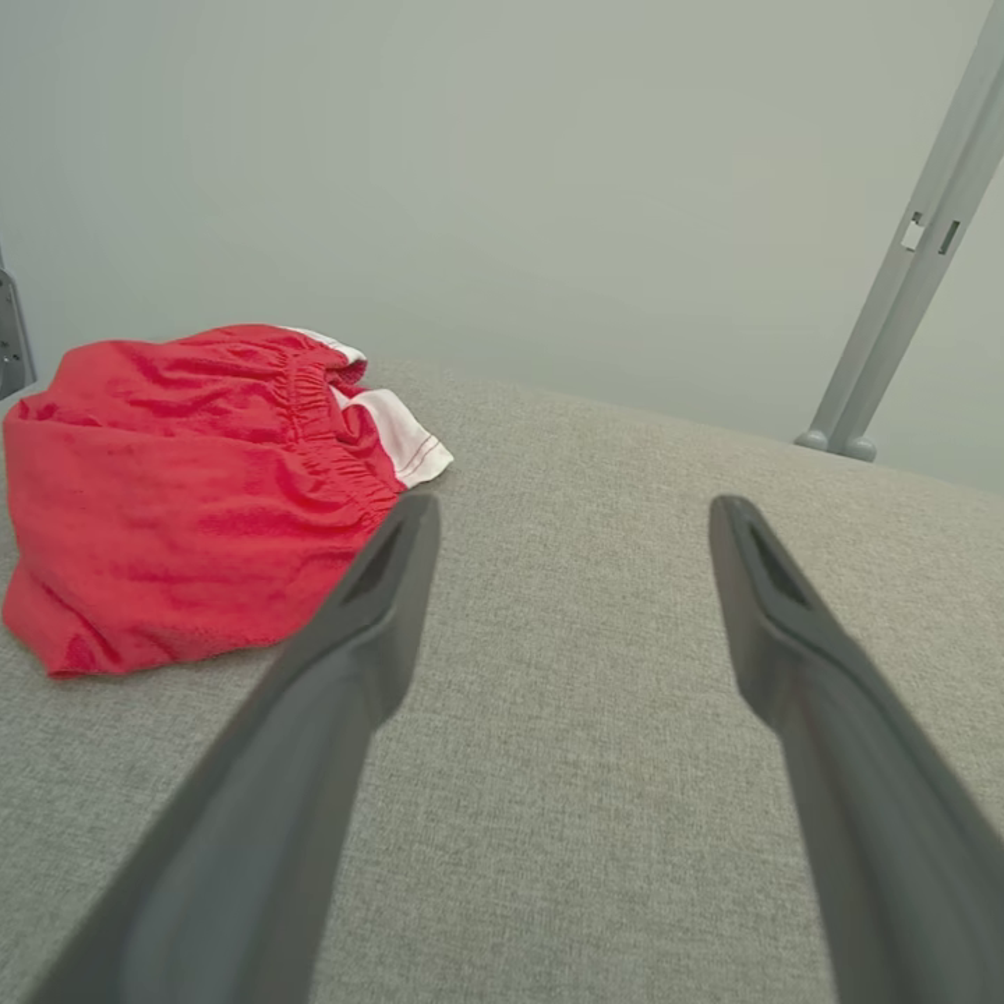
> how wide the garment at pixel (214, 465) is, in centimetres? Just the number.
16.6
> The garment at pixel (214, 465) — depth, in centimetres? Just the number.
24.6
